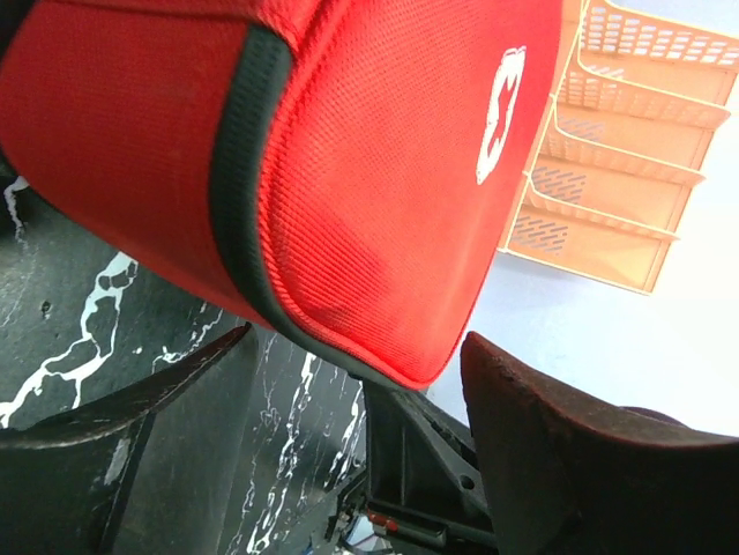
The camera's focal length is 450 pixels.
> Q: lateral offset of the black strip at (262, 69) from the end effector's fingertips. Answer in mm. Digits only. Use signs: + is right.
-16
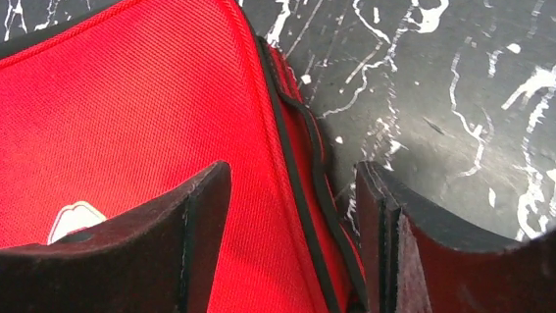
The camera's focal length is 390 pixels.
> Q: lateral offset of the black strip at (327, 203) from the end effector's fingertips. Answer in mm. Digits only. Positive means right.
+15
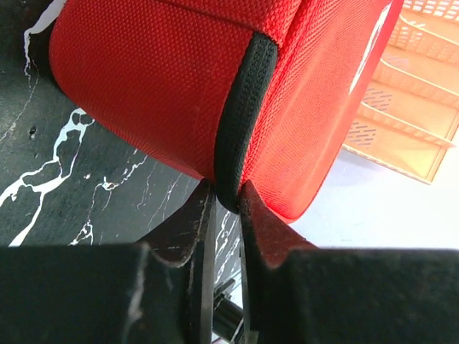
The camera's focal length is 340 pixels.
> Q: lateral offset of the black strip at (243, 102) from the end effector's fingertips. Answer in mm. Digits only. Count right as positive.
+6
